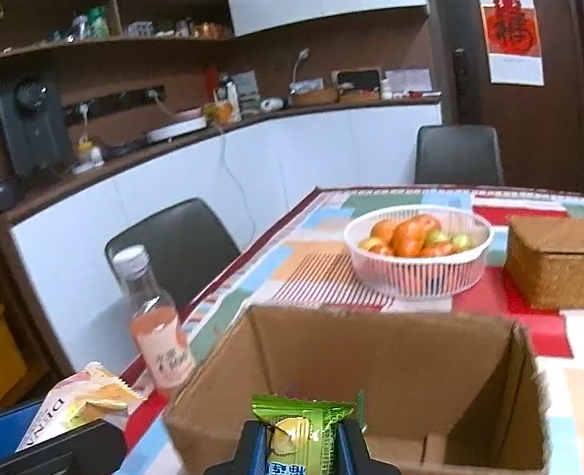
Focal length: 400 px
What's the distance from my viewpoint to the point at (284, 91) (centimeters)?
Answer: Approx. 232.2 centimeters
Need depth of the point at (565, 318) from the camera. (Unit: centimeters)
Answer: Approx. 46.2 centimeters
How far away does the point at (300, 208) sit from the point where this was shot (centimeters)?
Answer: Approx. 114.5 centimeters
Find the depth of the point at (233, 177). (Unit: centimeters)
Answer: Approx. 177.0 centimeters
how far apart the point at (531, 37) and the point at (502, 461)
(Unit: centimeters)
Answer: Approx. 243.6 centimeters
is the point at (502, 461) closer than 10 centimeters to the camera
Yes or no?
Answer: No
